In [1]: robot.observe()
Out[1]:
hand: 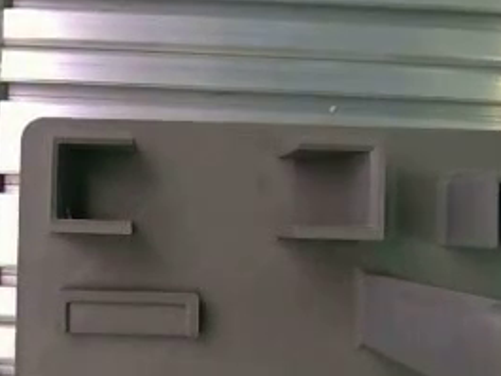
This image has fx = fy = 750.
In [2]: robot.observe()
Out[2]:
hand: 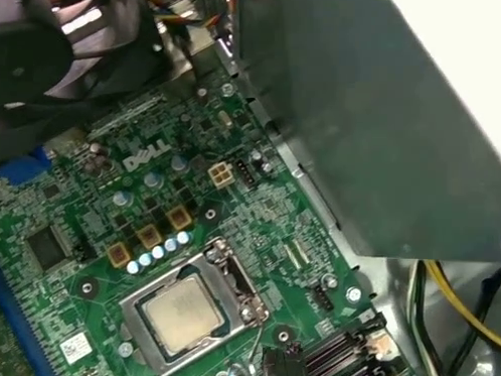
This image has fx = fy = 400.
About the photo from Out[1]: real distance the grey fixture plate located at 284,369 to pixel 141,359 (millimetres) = 61
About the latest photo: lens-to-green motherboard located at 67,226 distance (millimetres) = 214
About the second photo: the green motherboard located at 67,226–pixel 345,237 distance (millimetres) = 152
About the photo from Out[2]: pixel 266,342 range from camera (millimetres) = 205
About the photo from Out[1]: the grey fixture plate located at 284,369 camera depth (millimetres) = 319
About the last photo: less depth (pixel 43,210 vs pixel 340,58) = pixel 340,58
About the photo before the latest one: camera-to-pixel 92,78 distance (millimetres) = 319
